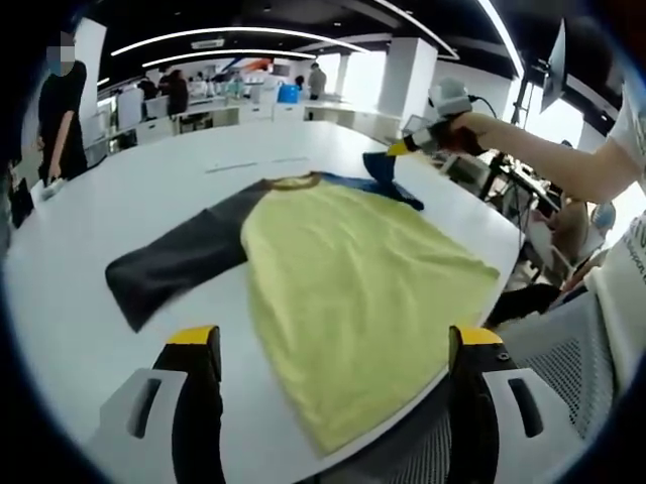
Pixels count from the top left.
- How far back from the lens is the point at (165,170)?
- 43.8 centimetres
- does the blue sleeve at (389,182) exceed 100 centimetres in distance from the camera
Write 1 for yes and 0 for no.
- 0
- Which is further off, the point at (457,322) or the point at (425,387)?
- the point at (457,322)
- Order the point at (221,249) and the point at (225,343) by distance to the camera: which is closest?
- the point at (225,343)
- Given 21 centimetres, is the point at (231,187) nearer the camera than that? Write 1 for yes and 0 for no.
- 0
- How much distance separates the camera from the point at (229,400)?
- 12.9 centimetres
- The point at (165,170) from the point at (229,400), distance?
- 58.9 centimetres
